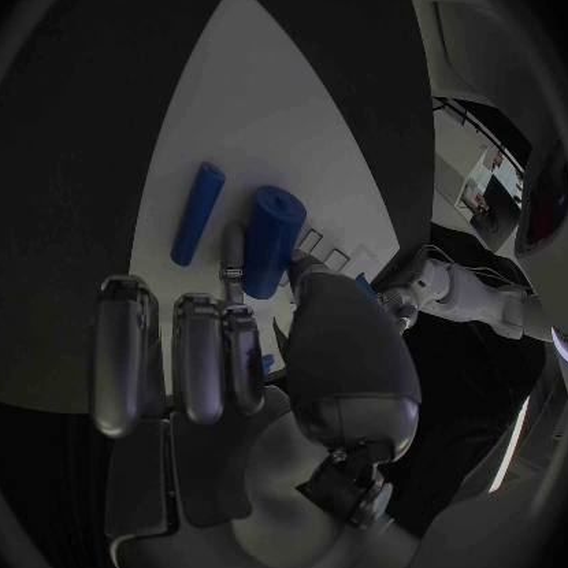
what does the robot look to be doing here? Grasping an object on the table
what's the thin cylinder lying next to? The thin cylinder is next to the thicker cylinder on the white surface.
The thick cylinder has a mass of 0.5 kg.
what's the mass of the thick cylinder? 0.5 kg
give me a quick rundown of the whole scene A dark robotic hand is reaching over a white tabletop with two blue cylinders on it, one thin and one thick. Another robot arm is visible on the right. The image is dim, with a strong fisheye look and dark areas around the table.
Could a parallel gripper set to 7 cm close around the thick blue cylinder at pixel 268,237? Yep.
